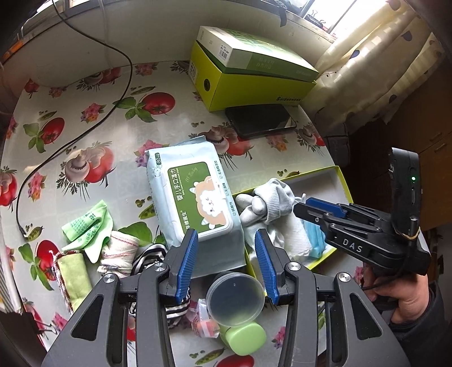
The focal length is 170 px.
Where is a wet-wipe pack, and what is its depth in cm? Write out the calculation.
Pixel: (192, 195)
Edge pixels: (158, 217), (232, 198)
Size in pixels = √((232 - 158)² + (217 - 198)²) = 76 px
Real size ≈ 9.1 cm
Distance = focal length × real size / size in pixels = 170 × 9.1 / 76 = 20.4 cm
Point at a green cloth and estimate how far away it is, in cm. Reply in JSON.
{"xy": [88, 232], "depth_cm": 17.7}
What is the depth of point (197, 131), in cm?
29.8
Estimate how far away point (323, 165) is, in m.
0.367
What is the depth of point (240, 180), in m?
0.289
